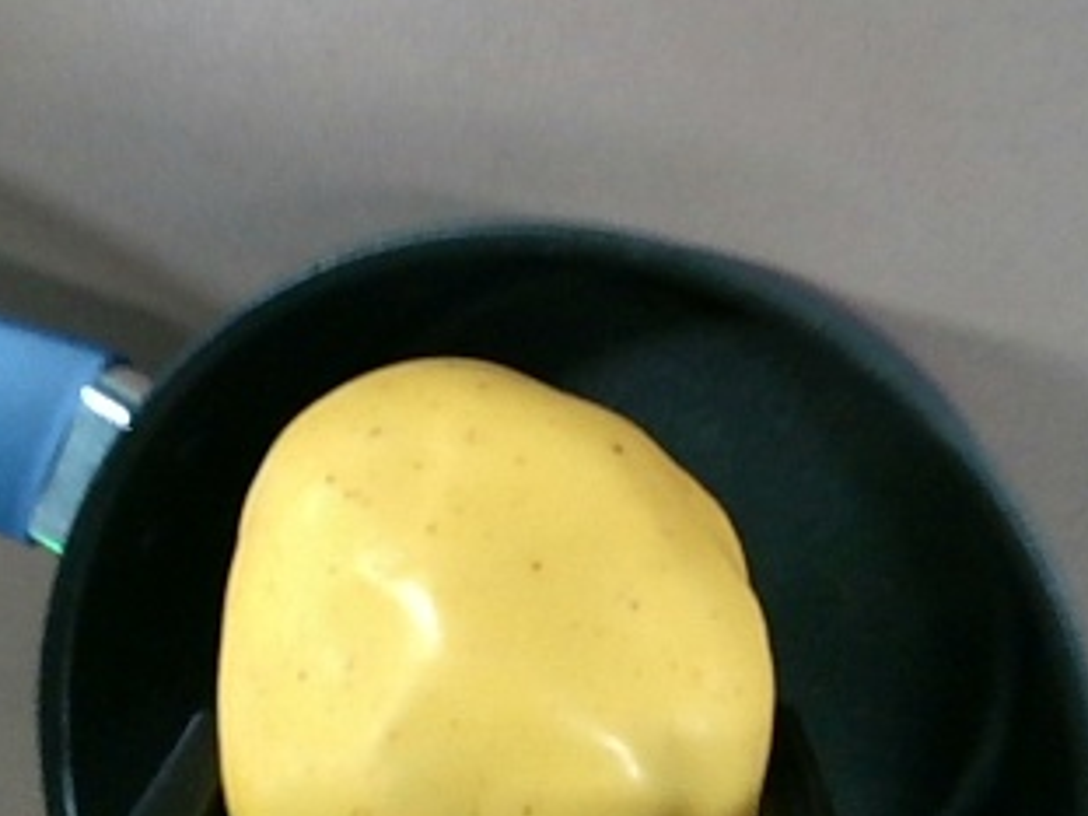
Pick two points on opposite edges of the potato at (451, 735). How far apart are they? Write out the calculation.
Physical size ~ 5.5 cm
Opposite edges: (218, 735), (771, 735)
Apparent size = 771 - 218 = 553 px
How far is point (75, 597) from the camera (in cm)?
21.8
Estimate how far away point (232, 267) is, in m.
0.30
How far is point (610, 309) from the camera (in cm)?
27.5
